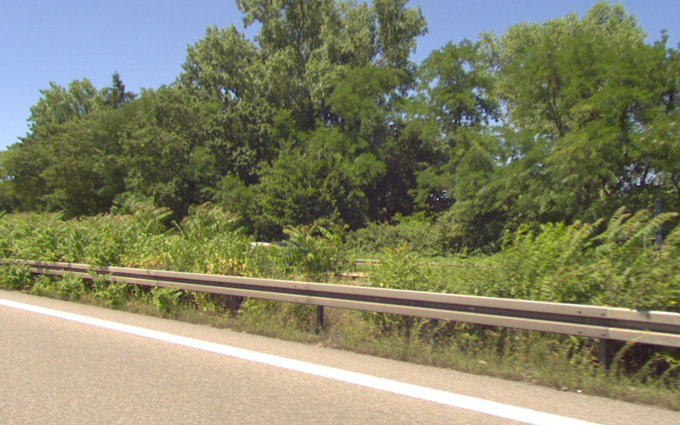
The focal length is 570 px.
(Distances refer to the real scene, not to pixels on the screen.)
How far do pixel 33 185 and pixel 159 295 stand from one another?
73.0m

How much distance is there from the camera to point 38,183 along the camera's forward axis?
7479cm

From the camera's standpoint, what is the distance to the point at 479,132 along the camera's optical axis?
3494 cm

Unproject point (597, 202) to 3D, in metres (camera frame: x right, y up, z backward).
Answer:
(13.87, 0.55, -30.82)

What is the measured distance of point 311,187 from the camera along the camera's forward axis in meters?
41.7

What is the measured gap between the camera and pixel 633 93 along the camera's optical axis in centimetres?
2797

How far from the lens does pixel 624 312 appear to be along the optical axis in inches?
206

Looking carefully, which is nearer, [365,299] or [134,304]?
[365,299]

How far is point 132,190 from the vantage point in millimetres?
64384

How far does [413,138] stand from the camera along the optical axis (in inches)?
1650

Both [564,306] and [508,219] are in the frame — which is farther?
[508,219]

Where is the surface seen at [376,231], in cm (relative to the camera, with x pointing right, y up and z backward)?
(256, -127, -3989)

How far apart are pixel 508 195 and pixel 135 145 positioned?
35.5 meters

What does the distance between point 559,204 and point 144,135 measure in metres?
41.6

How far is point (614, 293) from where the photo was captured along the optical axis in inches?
226

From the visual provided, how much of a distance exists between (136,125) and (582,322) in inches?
2582

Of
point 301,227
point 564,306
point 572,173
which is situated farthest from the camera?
point 572,173

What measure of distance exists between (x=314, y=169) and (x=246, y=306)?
3081cm

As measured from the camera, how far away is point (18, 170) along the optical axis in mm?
72508

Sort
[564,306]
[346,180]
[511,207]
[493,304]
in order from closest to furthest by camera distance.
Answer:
1. [564,306]
2. [493,304]
3. [511,207]
4. [346,180]

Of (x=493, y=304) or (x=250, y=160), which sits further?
(x=250, y=160)

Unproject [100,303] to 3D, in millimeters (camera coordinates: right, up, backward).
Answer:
(-4927, -1821, -11709)

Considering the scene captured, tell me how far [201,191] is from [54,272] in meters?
50.2
